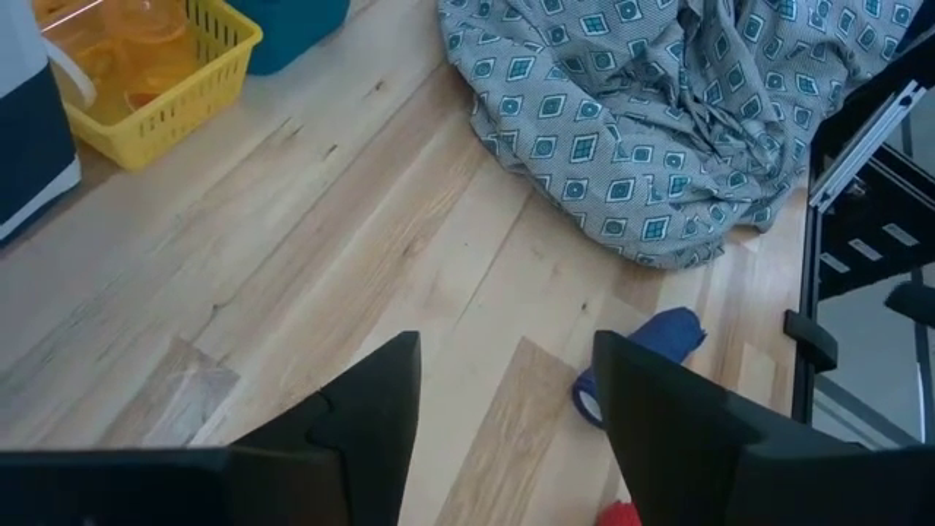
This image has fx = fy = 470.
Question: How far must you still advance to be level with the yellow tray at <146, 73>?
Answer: 21.5 cm

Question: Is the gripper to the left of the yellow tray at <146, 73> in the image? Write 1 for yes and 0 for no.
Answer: 0

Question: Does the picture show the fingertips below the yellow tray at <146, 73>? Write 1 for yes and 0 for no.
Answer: 1

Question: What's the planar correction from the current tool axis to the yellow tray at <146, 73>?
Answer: left 21.1 cm / up 7.0 cm

